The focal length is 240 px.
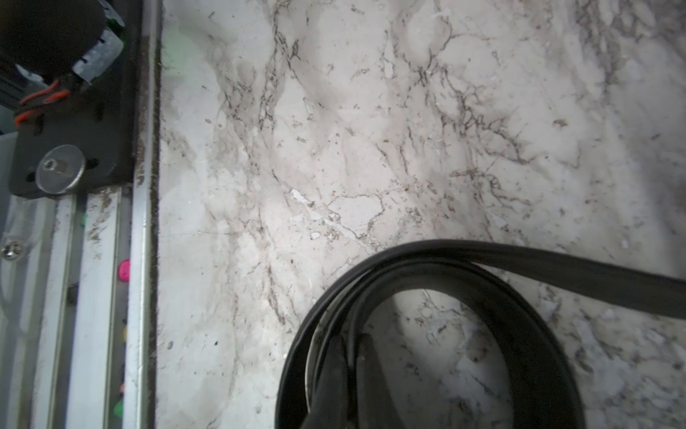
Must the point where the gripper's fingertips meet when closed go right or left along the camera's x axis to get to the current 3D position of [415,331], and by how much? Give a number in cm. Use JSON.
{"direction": "right", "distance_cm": 3.6}

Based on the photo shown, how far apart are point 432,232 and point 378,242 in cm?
3.1

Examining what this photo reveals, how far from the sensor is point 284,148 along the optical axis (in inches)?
6.06

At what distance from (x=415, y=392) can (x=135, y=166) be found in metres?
0.20

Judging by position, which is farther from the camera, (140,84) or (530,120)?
(140,84)

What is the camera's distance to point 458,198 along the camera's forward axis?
0.14 meters

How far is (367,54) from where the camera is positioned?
0.549 ft

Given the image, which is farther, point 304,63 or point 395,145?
point 304,63

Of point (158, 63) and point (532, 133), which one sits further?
point (158, 63)

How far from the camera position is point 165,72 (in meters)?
0.18

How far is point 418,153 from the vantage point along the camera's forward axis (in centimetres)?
14.7

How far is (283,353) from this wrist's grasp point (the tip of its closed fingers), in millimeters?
47

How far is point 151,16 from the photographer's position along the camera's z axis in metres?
0.19

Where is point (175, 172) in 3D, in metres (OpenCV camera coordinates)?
(-0.110, -0.024, 0.155)

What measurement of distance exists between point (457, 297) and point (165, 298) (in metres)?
0.16

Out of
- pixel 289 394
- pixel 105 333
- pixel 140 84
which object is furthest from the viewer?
pixel 140 84

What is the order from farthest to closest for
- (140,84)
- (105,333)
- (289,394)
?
(140,84)
(105,333)
(289,394)

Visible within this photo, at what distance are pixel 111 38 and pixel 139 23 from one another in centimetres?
3.5

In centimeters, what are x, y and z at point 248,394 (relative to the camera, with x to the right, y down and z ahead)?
(-4.9, 8.6, 12.1)

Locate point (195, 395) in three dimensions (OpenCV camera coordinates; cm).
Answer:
(-7.6, 8.7, 12.3)

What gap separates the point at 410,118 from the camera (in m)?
0.15

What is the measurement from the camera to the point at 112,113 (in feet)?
0.50

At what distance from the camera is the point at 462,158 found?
144 millimetres

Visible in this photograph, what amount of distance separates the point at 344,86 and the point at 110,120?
0.495 ft

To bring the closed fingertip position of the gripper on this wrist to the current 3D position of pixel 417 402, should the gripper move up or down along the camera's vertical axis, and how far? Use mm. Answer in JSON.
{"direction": "down", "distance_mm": 34}

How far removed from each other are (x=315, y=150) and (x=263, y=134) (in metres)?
0.04

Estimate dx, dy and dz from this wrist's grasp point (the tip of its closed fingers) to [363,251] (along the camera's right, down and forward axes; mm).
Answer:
(10, -30, 39)
